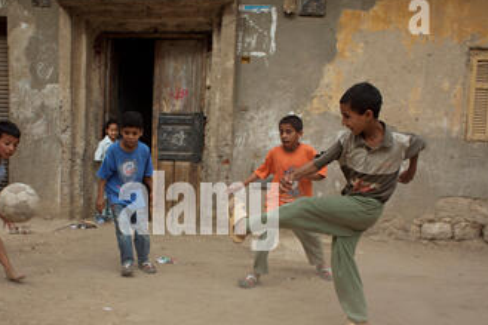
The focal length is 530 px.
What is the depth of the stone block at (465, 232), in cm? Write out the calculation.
Edges: (452, 231), (482, 231)
Real span ≈ 36.5 cm
Span in the image = 482 - 452 = 30 px
Distance = focal length · real span / span in the image = 530 · 36.5 / 30 = 644.8 cm
